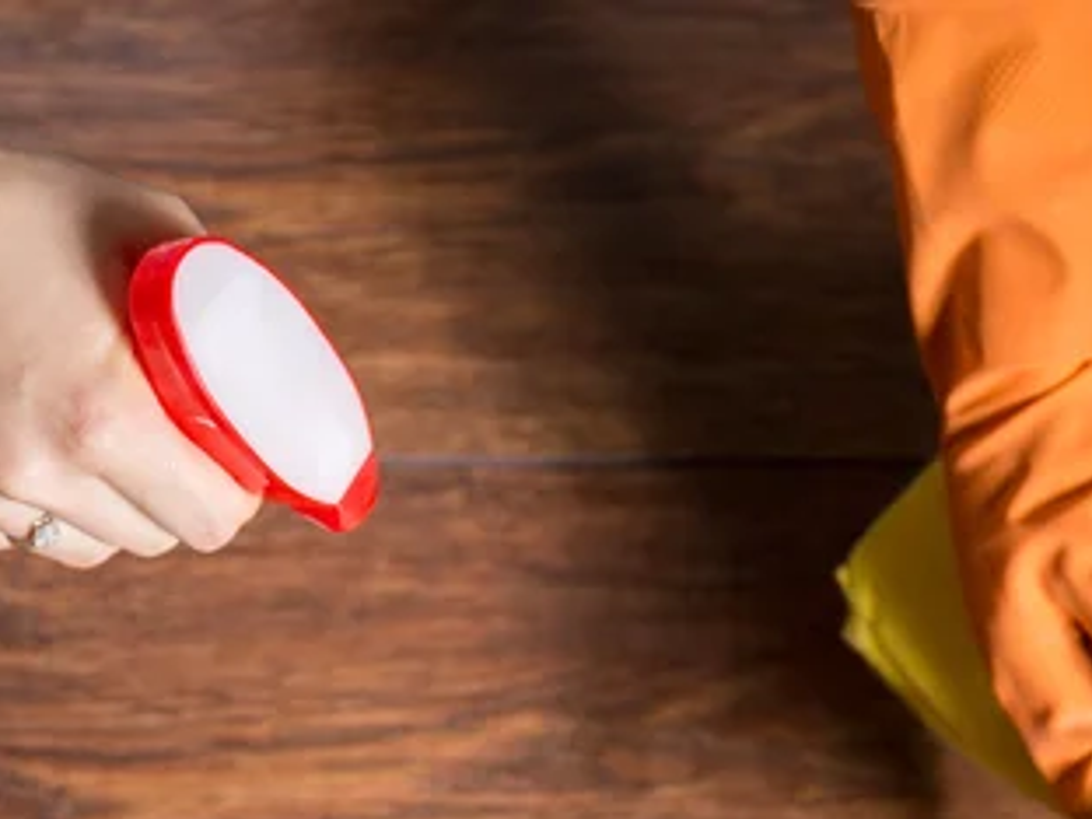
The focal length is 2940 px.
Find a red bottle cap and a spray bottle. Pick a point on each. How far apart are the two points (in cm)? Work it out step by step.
Red bottle cap: pixel (253, 379), depth ≈ 69.3 cm
Spray bottle: pixel (183, 337), depth ≈ 68.2 cm
Offset across the image ≈ 1.8 cm
Depth offset = 69.3 − 68.2 = 1.1 cm
Distance = √(offset across the image² + depth offset²) = √(1.8² + 1.1²) = 2.1 cm
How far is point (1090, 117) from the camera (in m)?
0.82
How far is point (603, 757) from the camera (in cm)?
91.9
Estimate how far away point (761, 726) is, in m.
0.92
